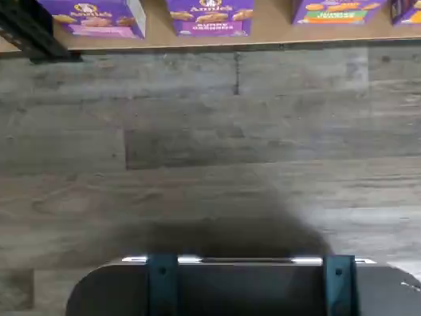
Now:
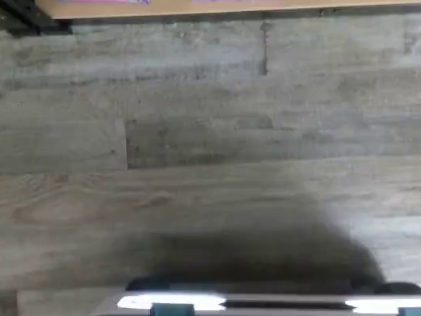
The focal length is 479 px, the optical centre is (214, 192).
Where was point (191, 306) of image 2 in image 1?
[176, 257]
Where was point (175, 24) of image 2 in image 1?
[165, 55]
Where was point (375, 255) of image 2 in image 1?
[326, 239]
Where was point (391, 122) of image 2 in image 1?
[337, 133]
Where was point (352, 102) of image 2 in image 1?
[306, 117]
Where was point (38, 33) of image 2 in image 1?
[54, 61]
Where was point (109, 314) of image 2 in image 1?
[117, 264]
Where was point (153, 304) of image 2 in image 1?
[148, 257]
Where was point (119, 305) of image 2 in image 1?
[123, 260]
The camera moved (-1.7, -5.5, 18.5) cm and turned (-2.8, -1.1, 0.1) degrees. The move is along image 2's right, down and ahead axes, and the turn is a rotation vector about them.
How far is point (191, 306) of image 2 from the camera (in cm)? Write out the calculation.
Match in image 1: (176, 257)
Lens distortion: small
Corrected for the turn = (176, 257) rotated by (2.8, 1.1, -0.1) degrees = (186, 233)
Disparity in y = 233 − 306 = -73 px
Pixels from centre = 233 − 192 = 41 px
Depth = (focal length × move down − pixels from centre × move ahead) / disparity = (479 × (-5.5) − 41 × 18.5) / (-73) = (-2634.5 − 758.5) / (-73) = -3393 / (-73) = 46.5 cm
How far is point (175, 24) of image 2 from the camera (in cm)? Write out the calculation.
Match in image 1: (165, 55)
Lens distortion: small
Corrected for the turn = (165, 55) rotated by (2.8, 1.1, -0.1) degrees = (173, 30)
Disparity in y = 30 − 24 = 6 px, too small to triangulate
Estimated depth ≈ 80.2 cm
